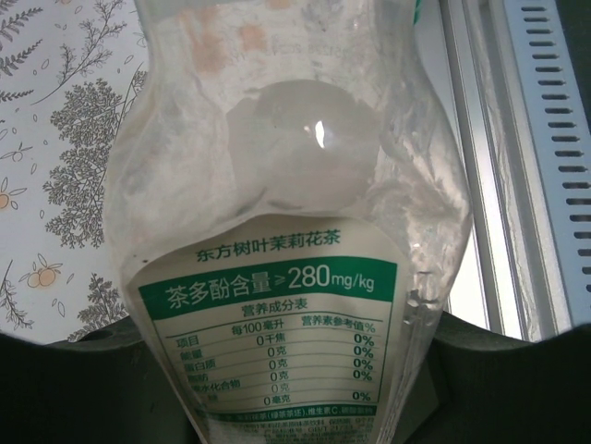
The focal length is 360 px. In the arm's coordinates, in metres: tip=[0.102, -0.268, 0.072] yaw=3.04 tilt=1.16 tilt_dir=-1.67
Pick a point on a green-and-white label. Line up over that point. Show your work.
Green-and-white label: pixel (278, 332)
Spot straight below the gripper: (297, 287)
Offset right in the image ≈ -0.001 m
Offset up in the image ≈ -0.025 m
Image right, in the arm's axes = (cos(yaw), sin(yaw)) = (cos(3.04), sin(3.04)) = (-0.995, 0.101)
Image up, in the arm's axes = (-sin(yaw), cos(yaw)) = (-0.101, -0.995)
Move = offset right · image right + offset up · image up = -0.001 · (-0.995, 0.101) + (-0.025) · (-0.101, -0.995) = (0.004, 0.025) m
Target = tip + move = (0.102, -0.268) + (0.004, 0.025) = (0.106, -0.243) m
Length of the move = √(0.004² + 0.025²) = 0.025 m
Lined up before moving (within 0.02 m)? 0.025 ≥ 0.02, so no
